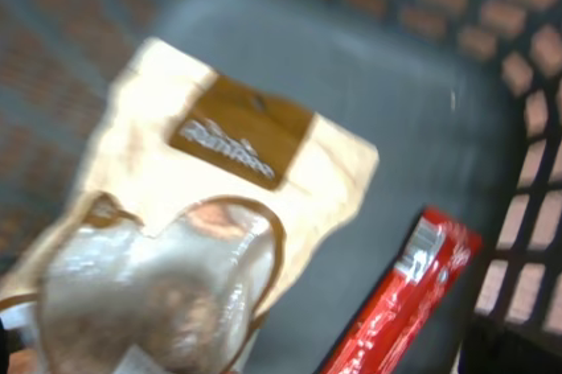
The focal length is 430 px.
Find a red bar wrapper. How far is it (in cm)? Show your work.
Location: (441, 250)
Edge pixels: (359, 313), (409, 345)
Size in pixels = √((409 - 359)² + (345 - 313)²) = 59 px
Real size ≈ 3.1 cm
Depth = focal length · real size / size in pixels = 430 · 3.1 / 59 = 22.6 cm
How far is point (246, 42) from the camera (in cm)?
27.1
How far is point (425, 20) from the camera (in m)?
0.240
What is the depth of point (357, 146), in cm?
25.6
